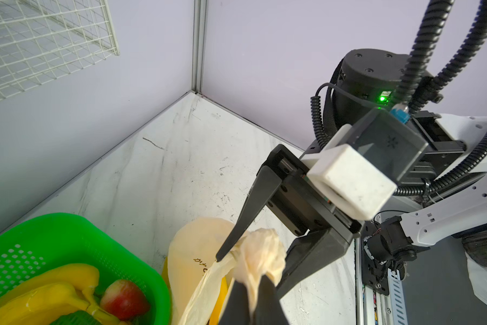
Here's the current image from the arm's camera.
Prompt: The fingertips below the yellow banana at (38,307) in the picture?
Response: No.

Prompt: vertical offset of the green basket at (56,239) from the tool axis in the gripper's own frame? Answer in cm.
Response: Move 15.7 centimeters down.

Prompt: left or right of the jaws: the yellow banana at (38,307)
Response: Hmm, left.

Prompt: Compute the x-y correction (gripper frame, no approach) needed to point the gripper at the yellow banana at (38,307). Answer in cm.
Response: It's 28.9 centimeters left and 18.8 centimeters down.

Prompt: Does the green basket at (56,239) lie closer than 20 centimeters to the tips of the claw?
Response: No

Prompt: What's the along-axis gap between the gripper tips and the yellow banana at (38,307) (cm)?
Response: 7.8 centimeters in the pointing direction.

